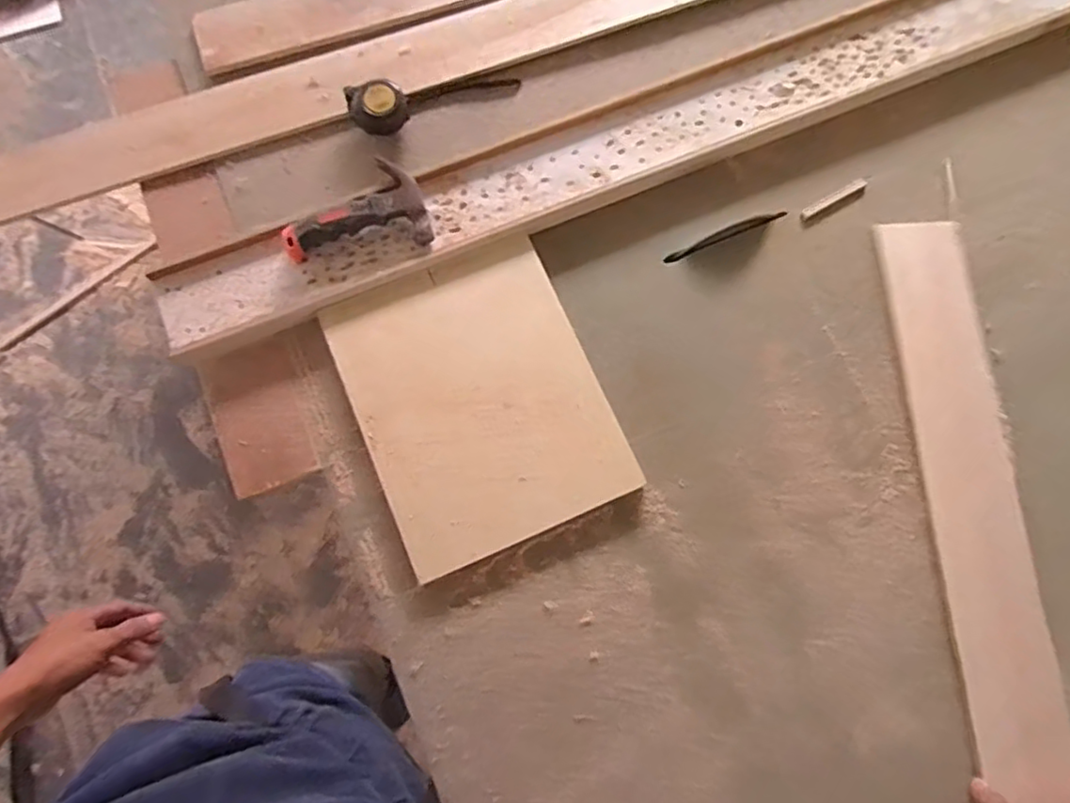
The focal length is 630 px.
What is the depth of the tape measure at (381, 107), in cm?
75.3
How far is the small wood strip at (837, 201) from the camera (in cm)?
75.0
